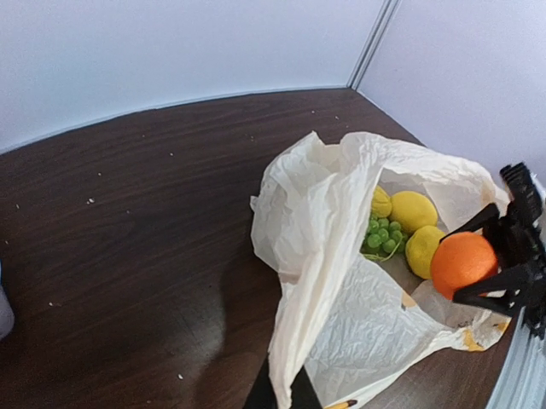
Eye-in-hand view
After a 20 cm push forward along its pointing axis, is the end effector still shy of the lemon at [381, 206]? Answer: Yes
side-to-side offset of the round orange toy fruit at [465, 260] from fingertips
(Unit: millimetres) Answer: 172 mm right
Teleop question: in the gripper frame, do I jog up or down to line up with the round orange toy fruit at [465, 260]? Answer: Down
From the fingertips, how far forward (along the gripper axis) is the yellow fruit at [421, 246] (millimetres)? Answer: Approx. 246 mm
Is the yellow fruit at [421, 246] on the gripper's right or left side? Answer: Right
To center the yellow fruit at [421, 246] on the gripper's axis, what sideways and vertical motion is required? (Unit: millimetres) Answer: 189 mm right and 102 mm down
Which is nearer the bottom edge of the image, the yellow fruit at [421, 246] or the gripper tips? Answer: The gripper tips
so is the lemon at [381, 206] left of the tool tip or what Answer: No
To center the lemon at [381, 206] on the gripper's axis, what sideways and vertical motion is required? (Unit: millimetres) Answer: 139 mm right and 64 mm down
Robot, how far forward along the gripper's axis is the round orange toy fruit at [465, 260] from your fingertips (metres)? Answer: Approx. 0.130 m
